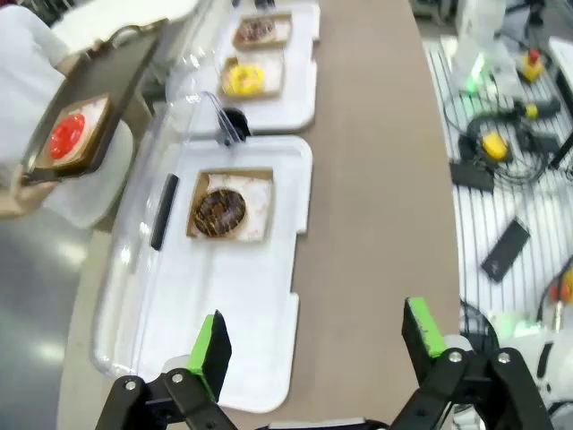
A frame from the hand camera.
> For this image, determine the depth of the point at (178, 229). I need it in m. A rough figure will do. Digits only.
0.57
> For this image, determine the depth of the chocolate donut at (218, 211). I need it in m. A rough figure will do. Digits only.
0.54
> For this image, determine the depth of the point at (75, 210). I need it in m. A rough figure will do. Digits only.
0.77
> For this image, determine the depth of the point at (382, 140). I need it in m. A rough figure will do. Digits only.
0.58
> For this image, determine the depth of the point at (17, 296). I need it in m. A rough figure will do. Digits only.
1.69
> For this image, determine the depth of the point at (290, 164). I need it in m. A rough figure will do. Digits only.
0.58
